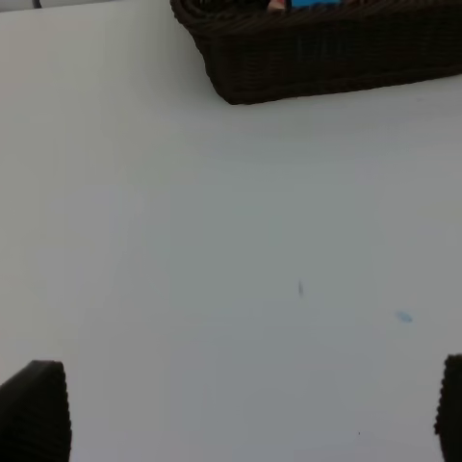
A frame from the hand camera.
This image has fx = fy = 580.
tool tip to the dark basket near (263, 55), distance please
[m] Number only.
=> 0.365
